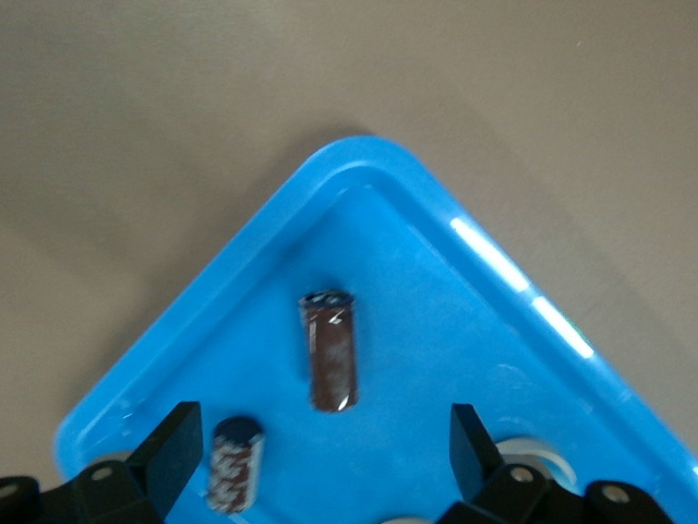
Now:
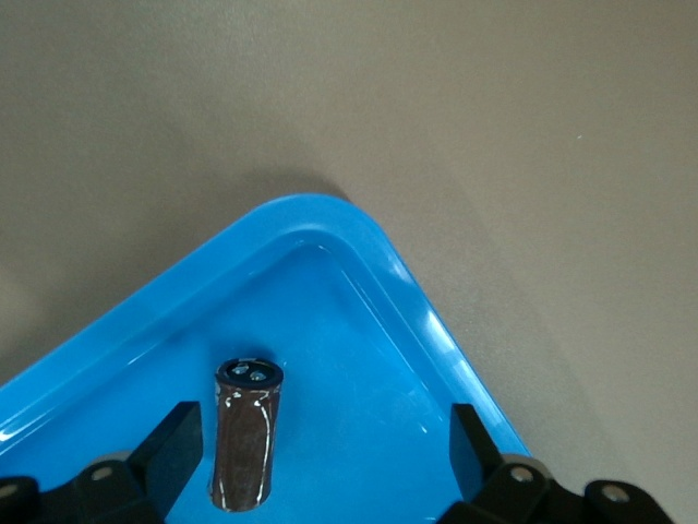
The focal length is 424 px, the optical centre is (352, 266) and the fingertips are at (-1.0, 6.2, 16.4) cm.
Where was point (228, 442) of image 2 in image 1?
[319, 354]
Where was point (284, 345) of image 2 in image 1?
[351, 273]
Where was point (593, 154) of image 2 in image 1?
[595, 56]
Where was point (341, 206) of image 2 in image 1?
[378, 142]
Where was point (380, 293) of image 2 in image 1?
[424, 212]
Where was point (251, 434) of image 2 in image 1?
[336, 346]
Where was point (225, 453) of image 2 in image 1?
[318, 364]
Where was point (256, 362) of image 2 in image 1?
[330, 292]
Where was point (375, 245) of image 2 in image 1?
[413, 171]
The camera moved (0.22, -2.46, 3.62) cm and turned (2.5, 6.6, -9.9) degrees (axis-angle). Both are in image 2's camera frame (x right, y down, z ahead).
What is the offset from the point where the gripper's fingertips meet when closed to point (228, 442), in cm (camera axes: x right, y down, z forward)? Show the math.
Same point in image 1: (319, 354)
Lens distortion: small
Without the rotation = (319, 354) rotated by (-2.5, -6.6, 9.9) degrees = (252, 364)
Disparity in y = 364 − 442 = -78 px
Pixels from centre = 364 − 266 = 98 px
Depth = (focal length × move down − pixels from centre × move ahead) ÷ disparity = (424 × (-2.46) − 98 × 3.62) ÷ (-78) = (-1043.04 − 354.76) ÷ (-78) = -1397.8 ÷ (-78) = 17.9 cm
Right of the camera = (x − centre x) × depth ÷ focal length = (228 − 352) × 17.9 ÷ 424 = -5.2 cm
Down from the camera = (y − centre y) × depth ÷ focal length = (442 − 266) × 17.9 ÷ 424 = 7.4 cm
Offset = (right, down, depth) − fingertips = (-5.2, 7.4, 17.9) − (-1.0, 6.2, 16.4) = (-4.2, 1.2, 1.5) cm
Between the fingers? maybe
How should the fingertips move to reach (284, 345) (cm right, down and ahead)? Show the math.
Same point in image 1: (351, 273)
Lens distortion: small
Without the rotation = (351, 273) rotated by (-2.5, -6.6, 9.9) degrees = (299, 287)
Disparity in y = 287 − 345 = -58 px
Pixels from centre = 287 − 266 = 21 px
Depth = (focal length × move down − pixels from centre × move ahead) ÷ disparity = (424 × (-2.46) − 21 × 3.62) ÷ (-58) = (-1043.04 − 76.02) ÷ (-58) = -1119.06 ÷ (-58) = 19.3 cm
Right of the camera = (x − centre x) × depth ÷ focal length = (284 − 352) × 19.3 ÷ 424 = -3.1 cm
Down from the camera = (y − centre y) × depth ÷ focal length = (345 − 266) × 19.3 ÷ 424 = 3.6 cm
Offset = (right, down, depth) − fingertips = (-3.1, 3.6, 19.3) − (-1.0, 6.2, 16.4) = (-2.1, -2.6, 2.9) cm
Between the fingers? no
